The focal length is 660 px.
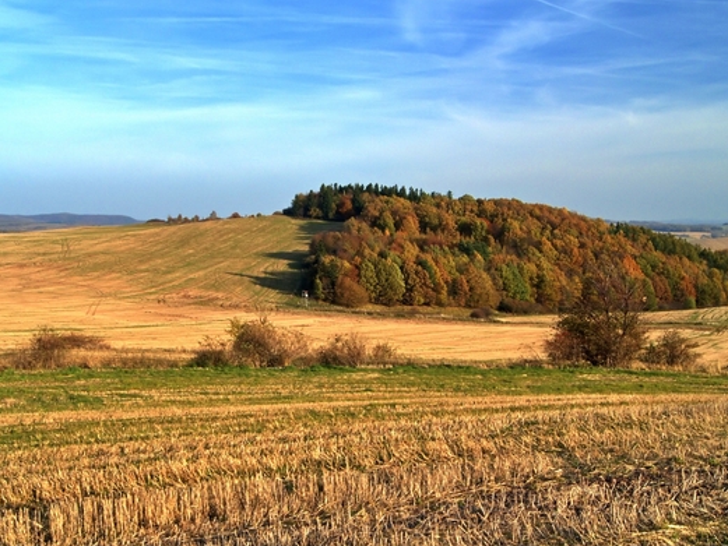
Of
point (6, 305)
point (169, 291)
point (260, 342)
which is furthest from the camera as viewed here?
point (169, 291)

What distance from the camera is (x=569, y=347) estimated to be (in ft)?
109

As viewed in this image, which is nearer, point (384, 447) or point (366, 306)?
point (384, 447)

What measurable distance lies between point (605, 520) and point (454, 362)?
28548mm

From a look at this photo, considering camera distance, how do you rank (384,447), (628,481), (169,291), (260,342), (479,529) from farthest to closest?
(169,291) > (260,342) > (384,447) > (628,481) > (479,529)

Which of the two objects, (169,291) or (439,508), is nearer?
(439,508)

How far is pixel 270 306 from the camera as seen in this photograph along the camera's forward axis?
67.7 m

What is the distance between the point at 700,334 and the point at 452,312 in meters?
25.1

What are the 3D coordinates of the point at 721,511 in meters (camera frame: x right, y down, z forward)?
(3.17, 2.12, 5.95)

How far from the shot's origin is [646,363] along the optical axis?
3305cm

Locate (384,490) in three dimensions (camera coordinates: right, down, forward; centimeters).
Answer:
(22, 235, 711)

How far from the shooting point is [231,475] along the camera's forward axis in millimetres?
8579

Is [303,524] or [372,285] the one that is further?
[372,285]

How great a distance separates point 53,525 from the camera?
604 centimetres

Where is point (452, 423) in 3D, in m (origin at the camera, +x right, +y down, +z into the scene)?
(1.71, 2.95, 12.93)

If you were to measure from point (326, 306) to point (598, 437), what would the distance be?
60873mm

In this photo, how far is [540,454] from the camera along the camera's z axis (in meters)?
8.99

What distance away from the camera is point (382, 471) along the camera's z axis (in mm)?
8346

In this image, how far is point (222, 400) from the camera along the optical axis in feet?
60.7

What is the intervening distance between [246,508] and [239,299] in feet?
212

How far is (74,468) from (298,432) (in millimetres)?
4321

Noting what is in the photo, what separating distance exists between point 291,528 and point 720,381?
26149 mm

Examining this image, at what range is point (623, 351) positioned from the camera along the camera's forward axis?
32272mm
